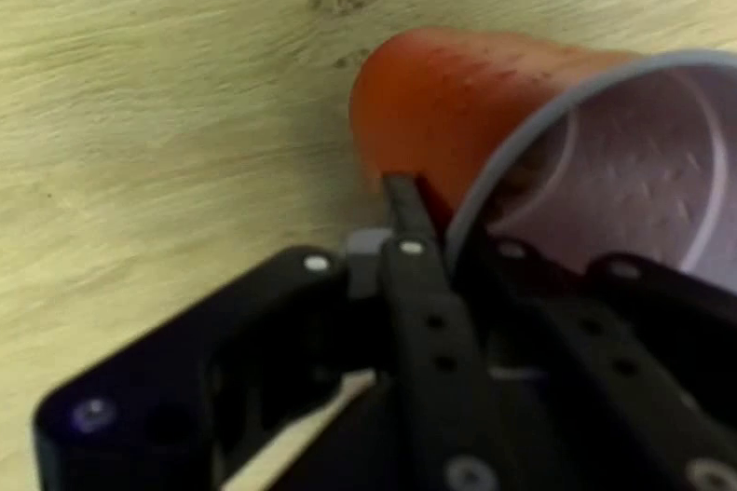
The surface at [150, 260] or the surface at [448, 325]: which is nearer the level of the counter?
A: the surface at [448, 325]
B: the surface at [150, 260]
B: the surface at [150, 260]
